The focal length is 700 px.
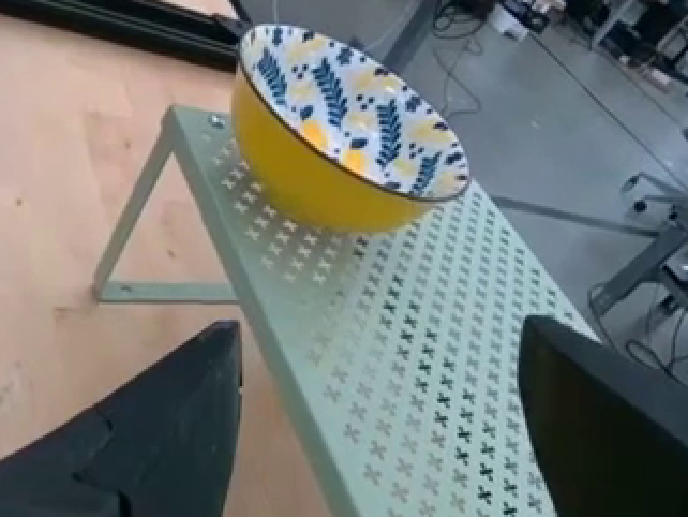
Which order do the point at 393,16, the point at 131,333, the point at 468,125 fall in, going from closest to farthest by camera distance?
the point at 131,333, the point at 468,125, the point at 393,16

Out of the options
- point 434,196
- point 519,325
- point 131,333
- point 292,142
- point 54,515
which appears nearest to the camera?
point 54,515

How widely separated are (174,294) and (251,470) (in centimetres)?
12.2

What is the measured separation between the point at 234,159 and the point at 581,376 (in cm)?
25.9

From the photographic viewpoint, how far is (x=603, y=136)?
442.5 cm

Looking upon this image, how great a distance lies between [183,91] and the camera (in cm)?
61.7

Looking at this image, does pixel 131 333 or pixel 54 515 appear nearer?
pixel 54 515

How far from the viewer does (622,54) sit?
5.290 metres

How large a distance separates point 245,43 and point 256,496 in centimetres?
23.2

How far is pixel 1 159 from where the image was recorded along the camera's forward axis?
437mm

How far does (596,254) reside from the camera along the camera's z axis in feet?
10.311

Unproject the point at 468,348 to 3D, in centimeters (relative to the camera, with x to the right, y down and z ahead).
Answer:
(5.6, 4.1, 32.2)

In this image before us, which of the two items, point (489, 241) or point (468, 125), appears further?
point (468, 125)

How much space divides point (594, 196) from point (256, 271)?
3534mm

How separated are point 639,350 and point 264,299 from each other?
2.650 meters

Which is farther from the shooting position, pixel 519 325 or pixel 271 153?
pixel 519 325

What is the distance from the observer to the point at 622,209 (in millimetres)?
3640

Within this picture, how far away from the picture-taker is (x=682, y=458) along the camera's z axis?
0.069m

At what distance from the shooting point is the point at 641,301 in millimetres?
2949

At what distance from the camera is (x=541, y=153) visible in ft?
11.799

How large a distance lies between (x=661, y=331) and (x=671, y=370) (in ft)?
0.852

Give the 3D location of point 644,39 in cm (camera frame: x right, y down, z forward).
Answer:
(222.9, -163.4, 519.9)

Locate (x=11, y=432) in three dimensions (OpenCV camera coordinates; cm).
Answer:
(-15.7, 8.2, 32.1)
